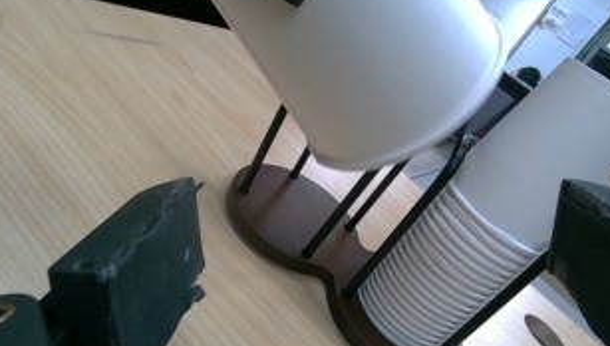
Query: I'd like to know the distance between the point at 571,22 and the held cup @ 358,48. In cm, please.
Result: approx 498.7 cm
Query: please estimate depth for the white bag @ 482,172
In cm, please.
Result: This image doesn't seem to have a white bag in it.
